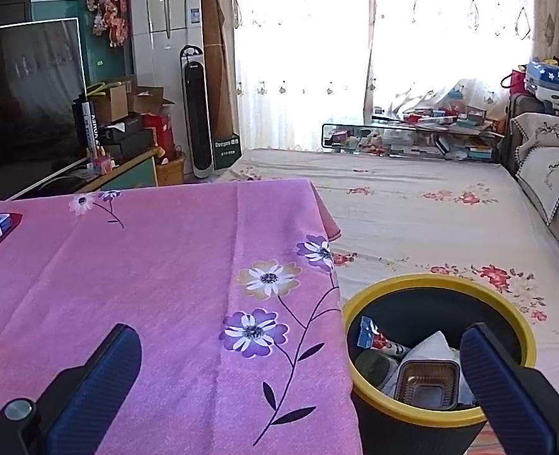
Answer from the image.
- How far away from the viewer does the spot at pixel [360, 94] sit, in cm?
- I'd say 277.9 cm.
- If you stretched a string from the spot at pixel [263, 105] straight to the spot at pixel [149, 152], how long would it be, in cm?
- Just about 109.1 cm.
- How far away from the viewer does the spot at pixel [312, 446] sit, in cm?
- Its depth is about 24.5 cm.
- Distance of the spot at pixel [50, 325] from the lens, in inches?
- 14.3 in, roughly.
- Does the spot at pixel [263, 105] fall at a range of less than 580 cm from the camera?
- Yep.
